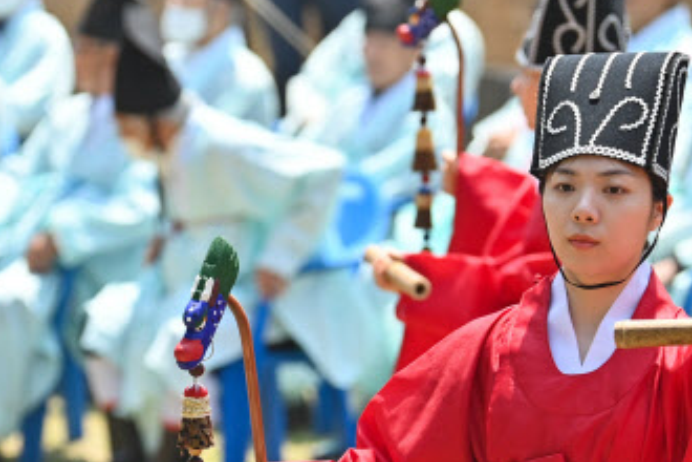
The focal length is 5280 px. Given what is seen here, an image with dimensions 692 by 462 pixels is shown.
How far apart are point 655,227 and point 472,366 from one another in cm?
35

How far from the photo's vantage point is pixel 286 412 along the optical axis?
772 inches

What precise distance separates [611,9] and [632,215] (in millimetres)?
3105

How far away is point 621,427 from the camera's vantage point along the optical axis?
7836 millimetres

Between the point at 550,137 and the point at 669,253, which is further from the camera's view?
the point at 669,253

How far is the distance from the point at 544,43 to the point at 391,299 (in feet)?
19.6

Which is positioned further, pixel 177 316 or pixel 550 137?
pixel 177 316

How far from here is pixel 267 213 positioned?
16.1 metres

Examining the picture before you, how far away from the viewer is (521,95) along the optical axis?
11140 mm

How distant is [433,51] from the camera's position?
18864 mm

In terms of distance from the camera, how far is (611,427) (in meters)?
7.84

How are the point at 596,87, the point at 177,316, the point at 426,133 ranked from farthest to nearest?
the point at 177,316 → the point at 426,133 → the point at 596,87

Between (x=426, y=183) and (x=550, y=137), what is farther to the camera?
(x=426, y=183)

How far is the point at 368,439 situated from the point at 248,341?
0.68 m

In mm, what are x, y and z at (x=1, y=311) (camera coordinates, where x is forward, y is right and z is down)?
(17461, -1142, 267)

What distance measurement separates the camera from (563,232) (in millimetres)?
7998

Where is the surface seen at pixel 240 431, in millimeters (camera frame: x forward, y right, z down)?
(16569, -332, 629)

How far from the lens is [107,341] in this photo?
55.3ft

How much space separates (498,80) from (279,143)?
1620 cm

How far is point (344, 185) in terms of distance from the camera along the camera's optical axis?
57.5 feet

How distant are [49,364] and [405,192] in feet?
4.34

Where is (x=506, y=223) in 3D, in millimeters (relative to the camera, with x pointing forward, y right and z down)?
(11214, 340, -16)

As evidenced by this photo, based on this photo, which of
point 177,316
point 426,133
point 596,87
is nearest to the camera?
point 596,87
